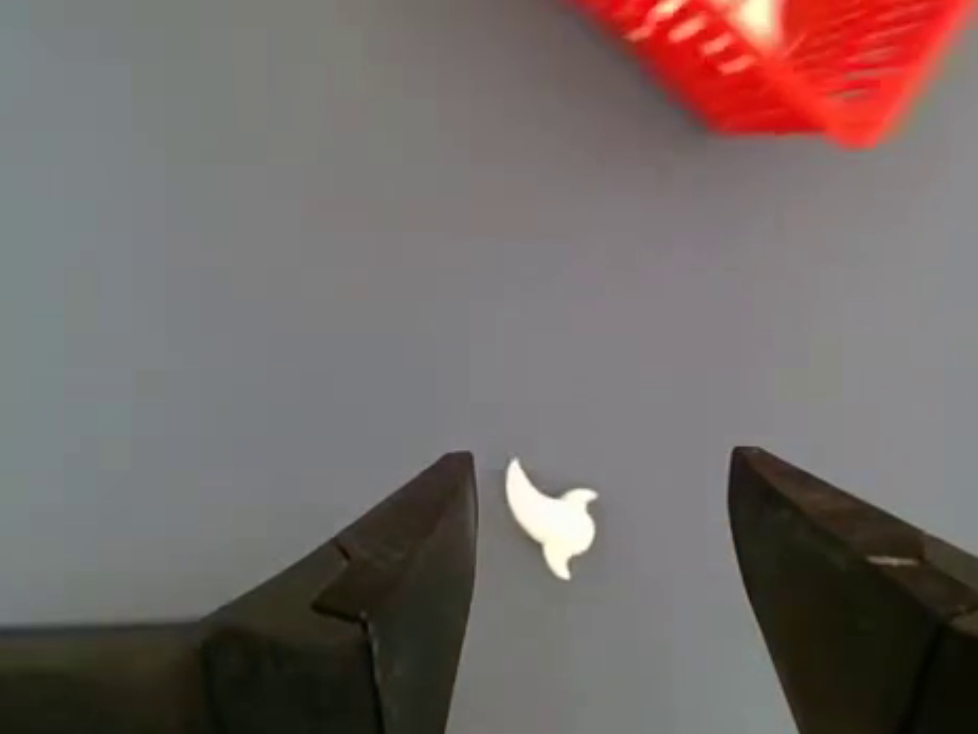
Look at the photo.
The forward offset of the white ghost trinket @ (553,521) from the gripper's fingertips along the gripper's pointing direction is 7.5 centimetres.
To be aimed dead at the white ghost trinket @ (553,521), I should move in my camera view down.
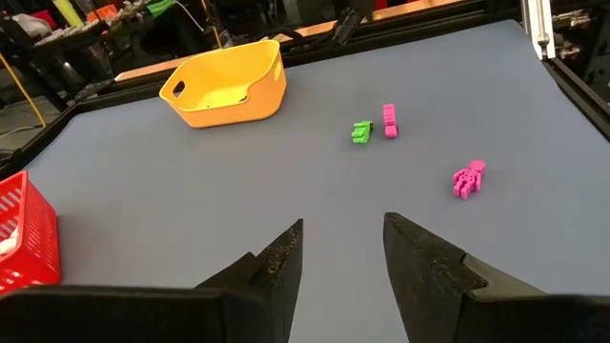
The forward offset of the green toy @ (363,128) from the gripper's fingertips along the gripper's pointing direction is 20.3 centimetres.
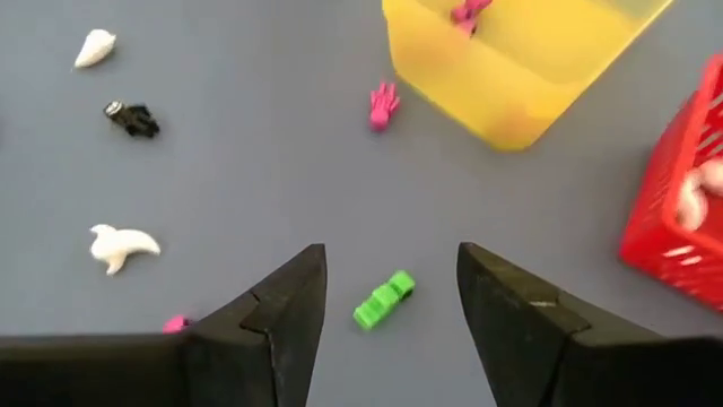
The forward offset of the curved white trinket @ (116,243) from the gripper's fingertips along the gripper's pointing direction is 7.9 centimetres.
